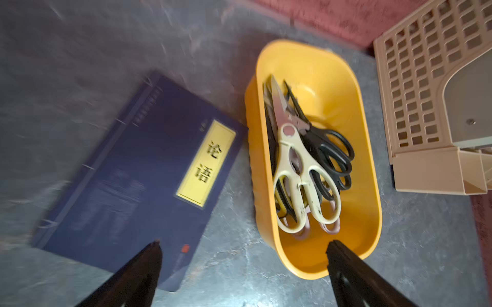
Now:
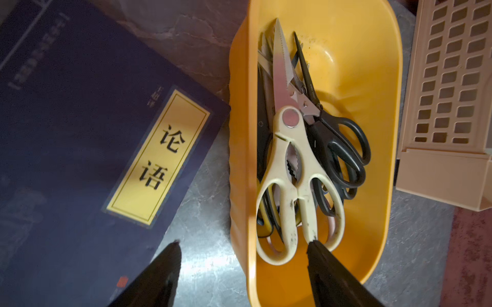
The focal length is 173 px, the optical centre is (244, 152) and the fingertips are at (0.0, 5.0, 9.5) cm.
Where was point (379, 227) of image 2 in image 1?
[375, 209]
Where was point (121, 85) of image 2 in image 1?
[185, 119]
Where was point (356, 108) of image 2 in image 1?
[337, 123]
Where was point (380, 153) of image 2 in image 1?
[361, 151]
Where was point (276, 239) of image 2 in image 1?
[290, 218]
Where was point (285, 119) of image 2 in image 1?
[285, 131]
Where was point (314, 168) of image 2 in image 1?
[310, 162]
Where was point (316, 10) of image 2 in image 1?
[295, 66]
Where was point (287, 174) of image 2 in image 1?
[291, 168]
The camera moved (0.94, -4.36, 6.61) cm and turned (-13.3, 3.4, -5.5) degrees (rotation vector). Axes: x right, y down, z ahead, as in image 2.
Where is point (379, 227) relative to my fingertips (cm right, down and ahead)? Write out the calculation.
In image 1: (375, 209)
Lens distortion: small
Without the rotation = (375, 209) rotated by (13.3, -3.4, 5.5) degrees = (350, 176)
Shift in y = 176 - 227 = -51 px
Pixels from centre = 176 - 152 = 24 px
Depth = (focal length * move down - pixels from centre * move ahead) / shift = (173 * (-4.36) - 24 * 6.61) / (-51) = (-754.28 - 158.64) / (-51) = -912.92 / (-51) = 17.9 cm
Right of the camera ~ 14.1 cm
Down from the camera ~ 7.4 cm
From the fingertips = (right, down, depth) - fingertips = (14.1, 7.4, 17.9) - (0.0, 5.0, 9.5) = (14.1, 2.4, 8.4) cm
Between the fingers? no
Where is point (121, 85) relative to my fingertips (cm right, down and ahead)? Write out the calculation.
In image 1: (185, 119)
Lens distortion: small
Without the rotation = (185, 119) rotated by (13.3, -3.4, 5.5) degrees = (174, 66)
Shift in x = 174 - 121 = 53 px
Pixels from centre = 174 - 244 = -70 px
Depth = (focal length * move right - pixels from centre * move ahead) / shift = (173 * 0.94 - (-70) * 6.61) / 53 = (162.62 - (-462.7)) / 53 = 625.32 / 53 = 11.8 cm
Right of the camera ~ -8.4 cm
Down from the camera ~ -4.3 cm
From the fingertips = (right, down, depth) - fingertips = (-8.4, -4.3, 11.8) - (0.0, 5.0, 9.5) = (-8.4, -9.3, 2.3) cm
Between the fingers? no
